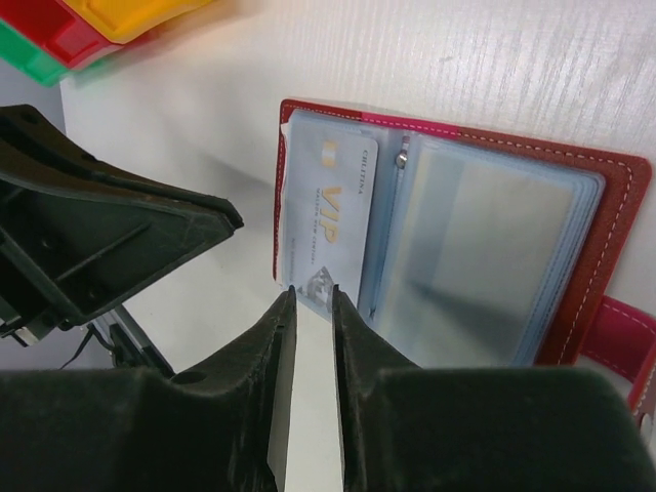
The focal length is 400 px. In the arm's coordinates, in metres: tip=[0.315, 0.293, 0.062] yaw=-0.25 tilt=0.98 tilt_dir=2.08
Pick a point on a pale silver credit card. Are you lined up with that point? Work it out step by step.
Pale silver credit card: pixel (331, 159)
Spot straight below the gripper: (380, 279)
Gap right in the picture ~ -0.024 m
Gap up in the picture ~ 0.051 m
Picture right, in the arm's axes = (cos(yaw), sin(yaw)) = (cos(-0.25), sin(-0.25)) = (0.969, -0.247)
Picture up, in the arm's axes = (-sin(yaw), cos(yaw)) = (0.247, 0.969)
Move = gap right * picture right + gap up * picture up = -0.024 * (0.969, -0.247) + 0.051 * (0.247, 0.969) = (-0.011, 0.055) m
Target = tip + move = (0.315, 0.293) + (-0.011, 0.055) = (0.304, 0.348) m
Distance to move = sqrt((-0.011)**2 + 0.055**2) = 0.056 m
Lined up (within 0.02 m)? 0.056 >= 0.02, so no
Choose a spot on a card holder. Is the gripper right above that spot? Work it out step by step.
Card holder: pixel (406, 140)
Spot straight below the gripper: (380, 279)
Gap right in the picture ~ 0.009 m
Gap up in the picture ~ 0.058 m
Picture right, in the arm's axes = (cos(yaw), sin(yaw)) = (cos(-0.25), sin(-0.25)) = (0.969, -0.247)
Picture up, in the arm's axes = (-sin(yaw), cos(yaw)) = (0.247, 0.969)
Move = gap right * picture right + gap up * picture up = 0.009 * (0.969, -0.247) + 0.058 * (0.247, 0.969) = (0.023, 0.054) m
Target = tip + move = (0.315, 0.293) + (0.023, 0.054) = (0.338, 0.347) m
Distance to move = sqrt(0.023**2 + 0.054**2) = 0.059 m
Lined up (within 0.02 m)? 0.059 >= 0.02, so no
